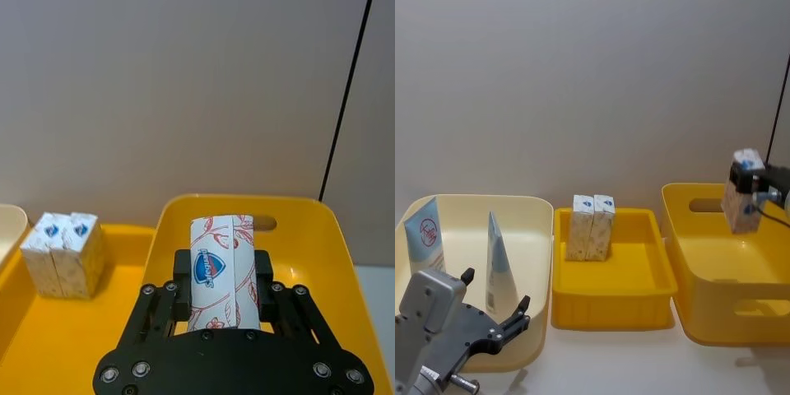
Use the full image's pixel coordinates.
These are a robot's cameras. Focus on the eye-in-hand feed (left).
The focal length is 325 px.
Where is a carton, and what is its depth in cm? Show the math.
Position in the image: (221, 279)
Opposite edges: (191, 273), (256, 271)
Apparent size = √((256 - 191)² + (273 - 271)²) = 65 px
Physical size ≈ 3.1 cm
Distance from the camera = focal length × physical size / apparent size = 325 × 3.1 / 65 = 15.5 cm
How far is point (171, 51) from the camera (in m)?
0.305
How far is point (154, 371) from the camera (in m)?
0.110
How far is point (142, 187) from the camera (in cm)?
41.6
